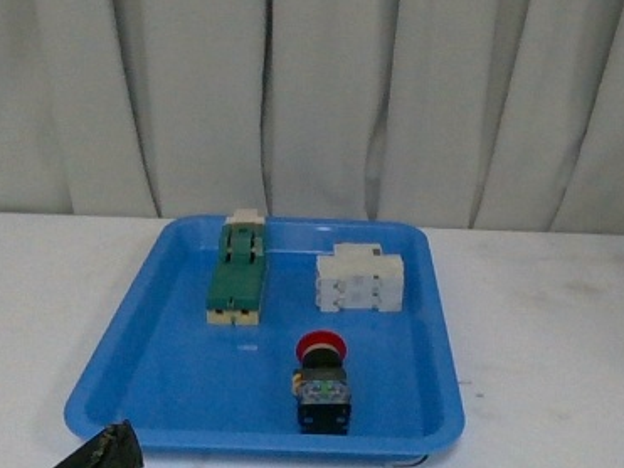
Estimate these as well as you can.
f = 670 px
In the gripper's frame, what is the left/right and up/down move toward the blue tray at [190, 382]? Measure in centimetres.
Left 12.0 cm, then down 24.5 cm
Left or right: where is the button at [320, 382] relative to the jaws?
Left
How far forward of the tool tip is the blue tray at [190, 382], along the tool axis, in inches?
12.8 in
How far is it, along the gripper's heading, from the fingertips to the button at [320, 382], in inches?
11.5 in
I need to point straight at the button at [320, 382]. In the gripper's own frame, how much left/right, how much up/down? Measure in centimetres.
Left 2.1 cm, then down 21.7 cm
